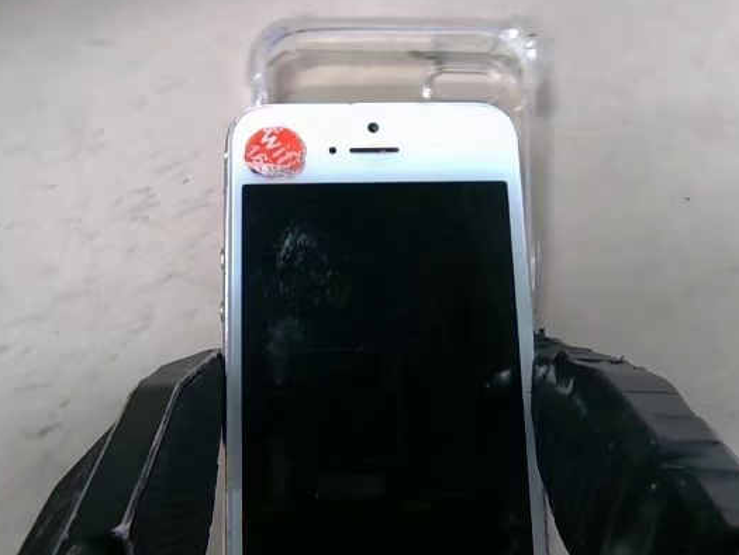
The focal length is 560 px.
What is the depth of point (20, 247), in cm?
11.4
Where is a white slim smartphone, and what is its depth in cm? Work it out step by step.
Pixel: (431, 340)
Edge pixels: (227, 380), (529, 380)
Size in the image = 529 - 227 = 302 px
Actual size ≈ 5.2 cm
Depth = focal length · actual size / size in the image = 560 · 5.2 / 302 = 9.6 cm
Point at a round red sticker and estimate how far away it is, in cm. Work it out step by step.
Pixel: (275, 150)
Edge pixels: (245, 151), (304, 151)
Size in the image = 304 - 245 = 59 px
Actual size ≈ 1.1 cm
Depth = focal length · actual size / size in the image = 560 · 1.1 / 59 = 10.4 cm
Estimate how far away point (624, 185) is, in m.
0.12
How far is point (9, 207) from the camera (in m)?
0.12
